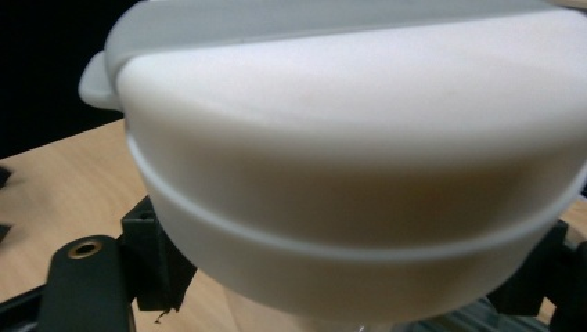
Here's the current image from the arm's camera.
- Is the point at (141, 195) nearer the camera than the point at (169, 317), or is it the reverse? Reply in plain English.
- The point at (169, 317).
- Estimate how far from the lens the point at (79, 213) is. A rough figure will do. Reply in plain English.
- That's 309 mm.
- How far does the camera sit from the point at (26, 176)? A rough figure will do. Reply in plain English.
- Estimated at 350 mm.
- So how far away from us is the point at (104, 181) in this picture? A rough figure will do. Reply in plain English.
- Roughly 349 mm.
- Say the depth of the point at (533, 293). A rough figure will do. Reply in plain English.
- 73 mm or so.
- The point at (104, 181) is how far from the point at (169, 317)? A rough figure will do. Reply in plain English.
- That's roughly 202 mm.
